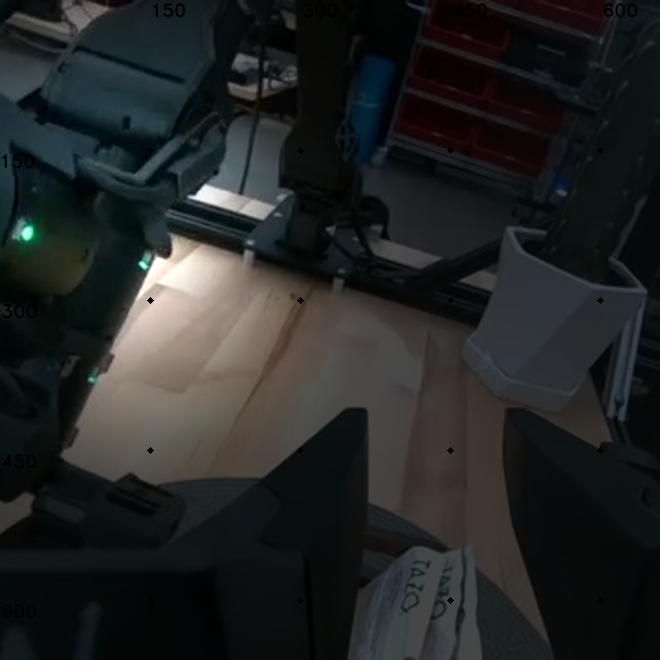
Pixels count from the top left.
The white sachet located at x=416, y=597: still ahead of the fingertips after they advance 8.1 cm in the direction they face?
Yes
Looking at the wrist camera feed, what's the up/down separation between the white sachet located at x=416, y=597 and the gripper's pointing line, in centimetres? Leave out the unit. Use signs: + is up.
-15.2
